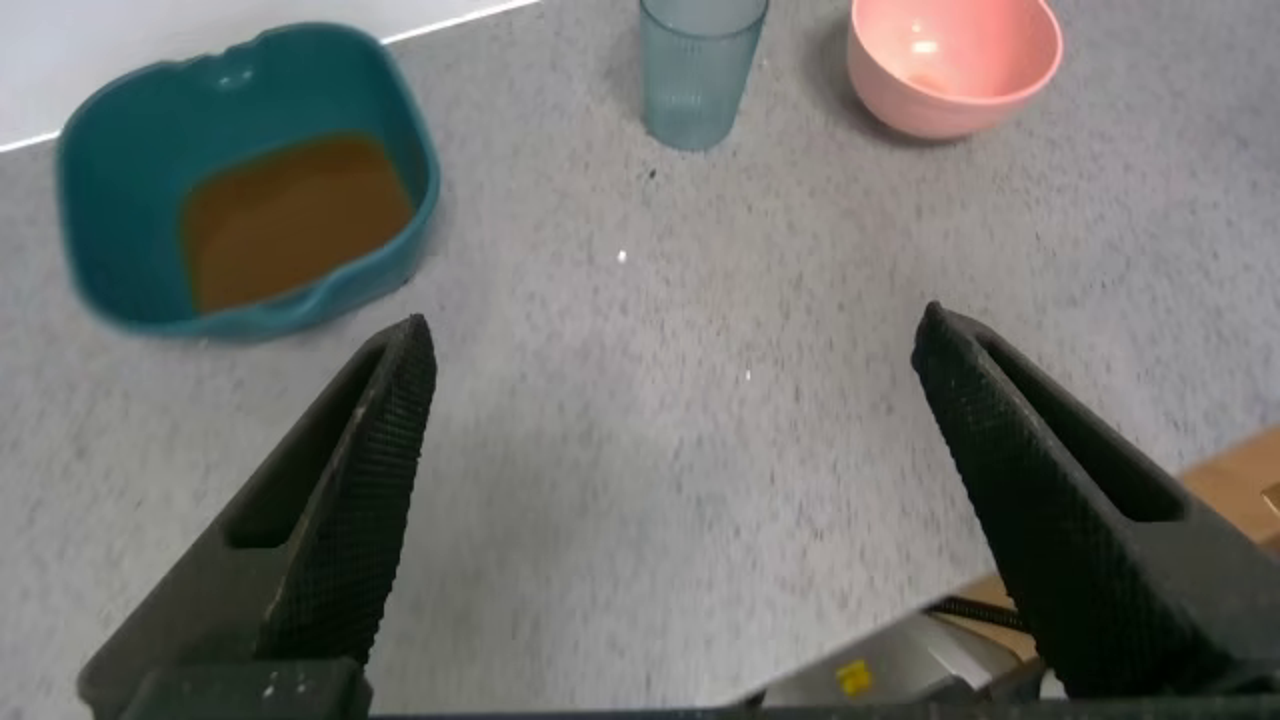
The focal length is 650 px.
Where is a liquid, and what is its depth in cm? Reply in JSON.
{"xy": [301, 211], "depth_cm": 46.4}
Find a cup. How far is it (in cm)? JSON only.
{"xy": [701, 71], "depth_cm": 41.6}
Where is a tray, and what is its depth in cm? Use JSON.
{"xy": [121, 121], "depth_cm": 41.4}
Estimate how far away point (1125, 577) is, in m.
0.072
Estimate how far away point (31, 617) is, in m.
0.356
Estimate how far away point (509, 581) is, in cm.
36.6
